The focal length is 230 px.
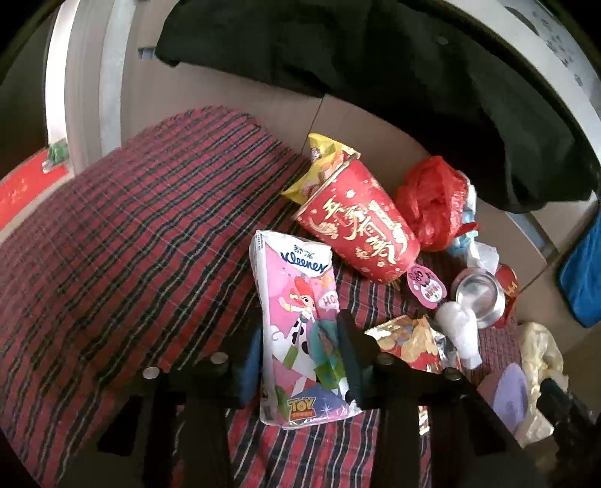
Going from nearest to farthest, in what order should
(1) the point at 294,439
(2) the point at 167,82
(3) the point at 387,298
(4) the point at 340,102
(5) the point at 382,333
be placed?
(1) the point at 294,439 → (5) the point at 382,333 → (3) the point at 387,298 → (4) the point at 340,102 → (2) the point at 167,82

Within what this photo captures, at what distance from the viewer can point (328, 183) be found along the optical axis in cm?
13.1

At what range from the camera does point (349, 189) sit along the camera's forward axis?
0.133m

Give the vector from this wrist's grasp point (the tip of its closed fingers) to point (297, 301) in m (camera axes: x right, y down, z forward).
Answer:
(-0.002, -0.010, -0.012)

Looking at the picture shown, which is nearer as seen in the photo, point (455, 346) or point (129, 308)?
point (129, 308)

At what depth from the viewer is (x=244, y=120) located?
0.871ft

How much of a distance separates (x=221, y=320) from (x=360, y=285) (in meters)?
0.108

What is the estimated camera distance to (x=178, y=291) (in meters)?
0.125

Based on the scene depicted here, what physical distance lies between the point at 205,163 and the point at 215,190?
44 millimetres

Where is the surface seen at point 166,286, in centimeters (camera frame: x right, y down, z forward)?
(-8.3, 2.0, 12.4)

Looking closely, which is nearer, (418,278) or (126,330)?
(126,330)

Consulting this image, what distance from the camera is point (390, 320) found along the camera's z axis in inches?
6.10

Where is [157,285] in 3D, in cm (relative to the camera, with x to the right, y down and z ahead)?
(-8.8, 2.0, 12.2)

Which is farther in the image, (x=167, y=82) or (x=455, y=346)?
(x=167, y=82)

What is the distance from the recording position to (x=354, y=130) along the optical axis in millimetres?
254

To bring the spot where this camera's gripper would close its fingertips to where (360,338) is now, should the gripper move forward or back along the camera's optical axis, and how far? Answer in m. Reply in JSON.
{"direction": "back", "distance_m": 0.037}

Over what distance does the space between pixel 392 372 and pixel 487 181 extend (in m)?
0.237

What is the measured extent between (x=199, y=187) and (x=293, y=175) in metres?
0.110

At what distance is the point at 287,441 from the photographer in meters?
0.087

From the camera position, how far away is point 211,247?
153mm

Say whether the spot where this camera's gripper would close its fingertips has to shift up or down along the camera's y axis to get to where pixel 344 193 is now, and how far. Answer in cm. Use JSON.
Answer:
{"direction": "up", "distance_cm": 7.0}

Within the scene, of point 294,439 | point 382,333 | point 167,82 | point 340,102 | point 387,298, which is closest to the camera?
point 294,439

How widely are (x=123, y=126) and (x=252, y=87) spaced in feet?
1.362

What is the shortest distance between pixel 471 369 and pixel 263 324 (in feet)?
0.617

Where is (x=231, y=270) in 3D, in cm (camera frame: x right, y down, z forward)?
(-4.6, 1.1, 14.8)

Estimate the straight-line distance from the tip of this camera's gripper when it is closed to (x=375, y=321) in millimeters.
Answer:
63

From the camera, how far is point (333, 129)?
0.263 m
